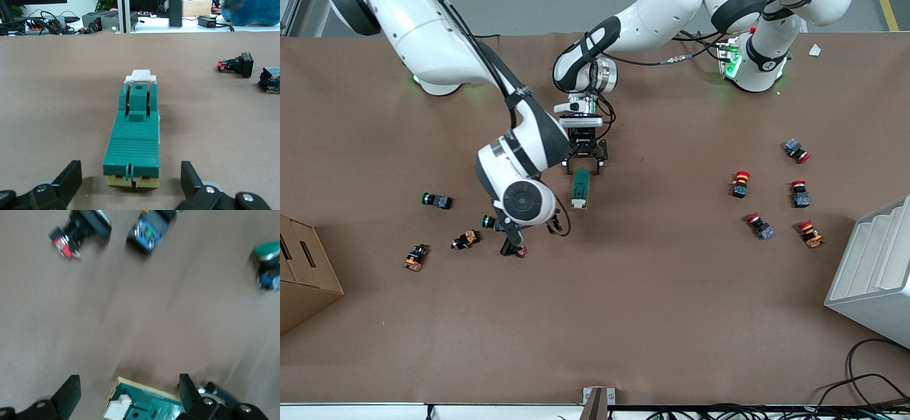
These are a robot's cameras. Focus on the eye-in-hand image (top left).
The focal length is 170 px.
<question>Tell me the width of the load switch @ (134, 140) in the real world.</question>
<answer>43 millimetres</answer>
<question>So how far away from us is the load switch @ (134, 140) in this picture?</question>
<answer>145 millimetres</answer>
